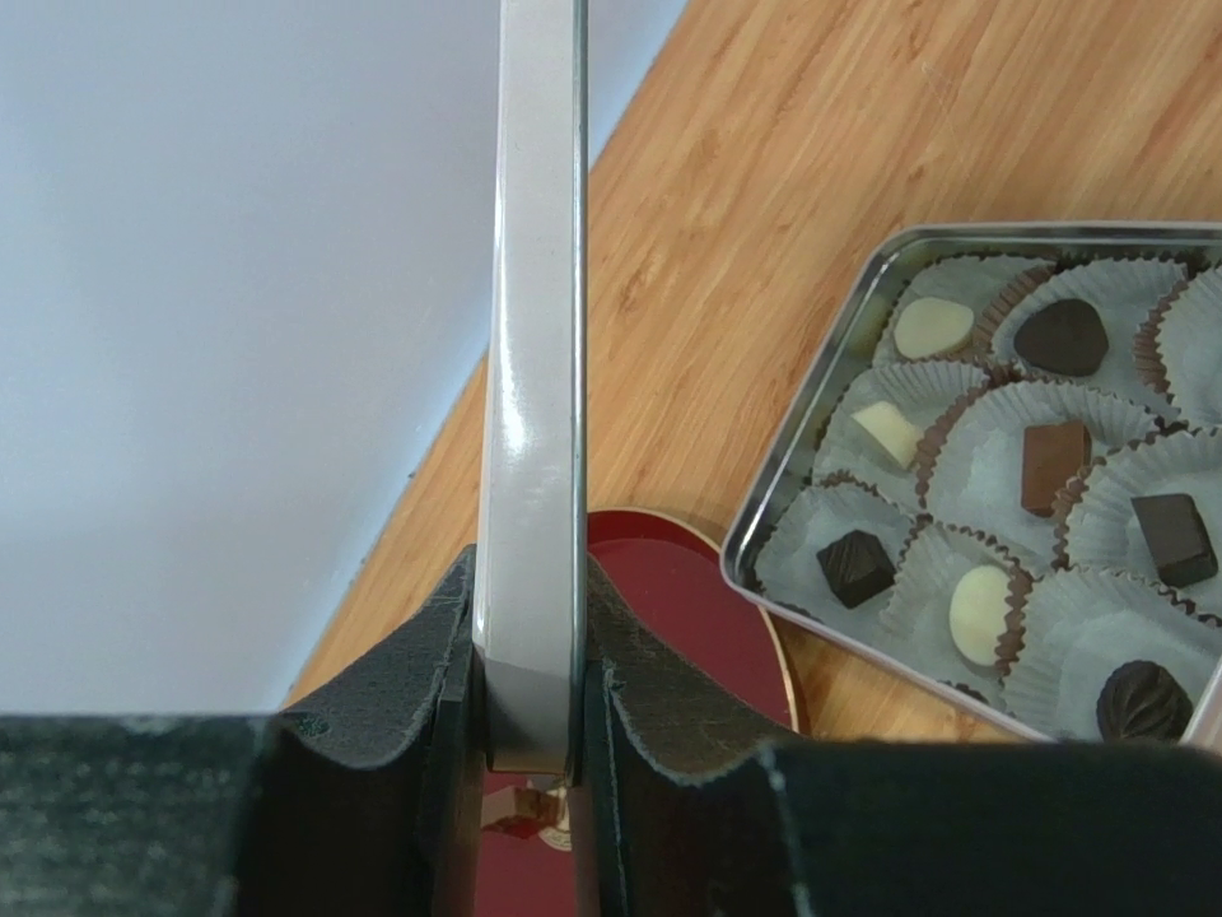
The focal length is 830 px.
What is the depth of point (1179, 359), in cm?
28.9
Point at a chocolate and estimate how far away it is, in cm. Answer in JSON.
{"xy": [1063, 345], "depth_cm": 32.5}
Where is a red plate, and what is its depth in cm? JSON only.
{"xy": [656, 555], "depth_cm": 47.0}
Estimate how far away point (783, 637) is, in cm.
39.2
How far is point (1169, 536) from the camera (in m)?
0.266
